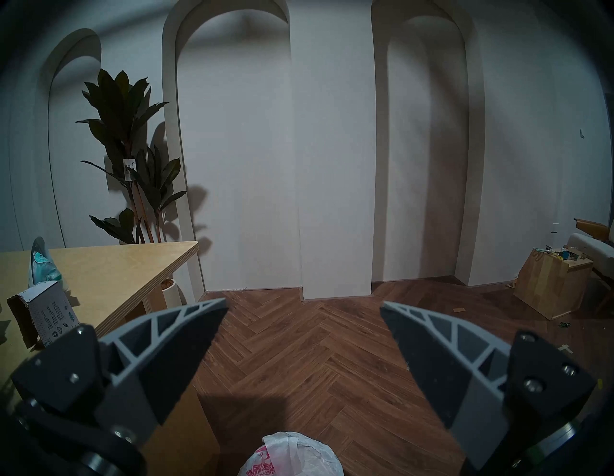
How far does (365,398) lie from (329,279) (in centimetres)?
83.6

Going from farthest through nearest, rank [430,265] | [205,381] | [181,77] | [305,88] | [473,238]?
[430,265]
[473,238]
[181,77]
[305,88]
[205,381]

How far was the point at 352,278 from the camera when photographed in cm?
164.7

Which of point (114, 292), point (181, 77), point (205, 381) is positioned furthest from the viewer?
point (181, 77)

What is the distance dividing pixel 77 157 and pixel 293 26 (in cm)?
184.5

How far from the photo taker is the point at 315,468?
0.50 meters

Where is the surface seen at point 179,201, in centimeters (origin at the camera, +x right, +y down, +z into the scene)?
(-83.1, -24.2, 151.1)

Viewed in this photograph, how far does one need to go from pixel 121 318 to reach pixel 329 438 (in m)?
0.83

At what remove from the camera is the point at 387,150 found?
1.60m

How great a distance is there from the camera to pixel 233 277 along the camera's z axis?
182.4cm

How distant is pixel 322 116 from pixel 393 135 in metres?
0.56

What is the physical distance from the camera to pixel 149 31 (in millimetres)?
1135

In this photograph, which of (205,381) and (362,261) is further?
(362,261)

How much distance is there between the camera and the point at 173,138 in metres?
1.42

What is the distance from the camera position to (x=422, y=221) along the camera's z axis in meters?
1.74

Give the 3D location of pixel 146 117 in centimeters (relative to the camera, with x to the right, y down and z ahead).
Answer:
(-86.2, -66.2, 114.2)

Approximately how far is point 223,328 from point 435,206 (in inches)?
67.88

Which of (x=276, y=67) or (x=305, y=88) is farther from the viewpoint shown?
(x=276, y=67)

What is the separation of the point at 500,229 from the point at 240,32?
2.31m

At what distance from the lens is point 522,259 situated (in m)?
1.66

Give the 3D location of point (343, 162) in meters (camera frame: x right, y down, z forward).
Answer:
(0.243, -0.468, 1.427)

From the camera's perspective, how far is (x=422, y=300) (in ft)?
5.13

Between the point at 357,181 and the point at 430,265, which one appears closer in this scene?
the point at 357,181
